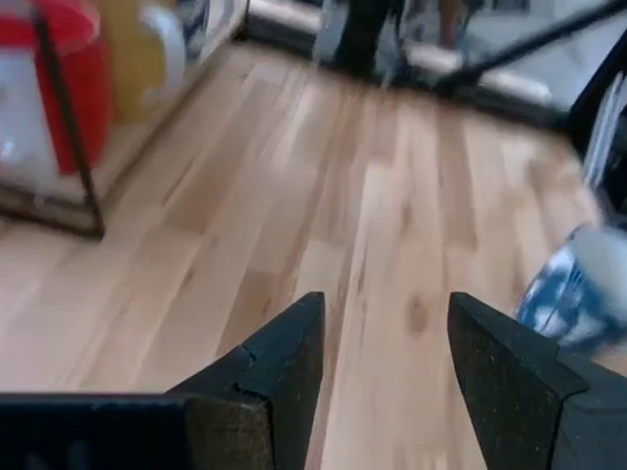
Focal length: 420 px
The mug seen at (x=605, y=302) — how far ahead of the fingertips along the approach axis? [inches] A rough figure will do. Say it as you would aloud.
six inches
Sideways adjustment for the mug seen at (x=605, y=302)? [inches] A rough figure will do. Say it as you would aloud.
right six inches
